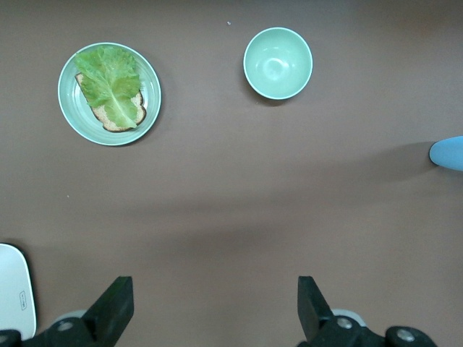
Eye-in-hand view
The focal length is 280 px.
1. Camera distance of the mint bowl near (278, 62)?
57.3 cm
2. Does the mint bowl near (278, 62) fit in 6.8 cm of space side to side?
No
